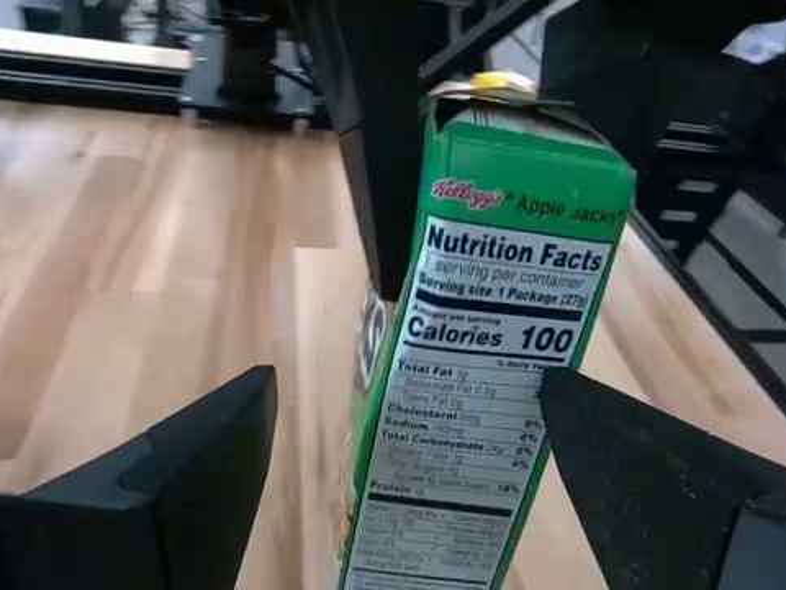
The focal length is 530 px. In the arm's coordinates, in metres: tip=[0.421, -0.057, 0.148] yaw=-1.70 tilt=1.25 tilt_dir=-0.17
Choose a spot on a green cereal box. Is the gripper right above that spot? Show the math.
Green cereal box: at (526, 182)
Where the gripper would land: (417, 392)
Offset right in the picture ≈ 0.011 m
Offset up in the picture ≈ 0.013 m
Picture right, in the arm's axes = (cos(yaw), sin(yaw)) = (cos(-1.70), sin(-1.70)) = (-0.129, -0.992)
Picture up, in the arm's axes = (-sin(yaw), cos(yaw)) = (0.992, -0.129)
Move = offset right * picture right + offset up * picture up = 0.011 * (-0.129, -0.992) + 0.013 * (0.992, -0.129) = (0.011, -0.013) m
Goal = tip + move = (0.421, -0.057) + (0.011, -0.013) = (0.432, -0.070) m
Distance to move = sqrt(0.011^2 + (-0.013)^2) = 0.017 m
Lined up (within 0.02 m)? 0.017 < 0.02, so yes
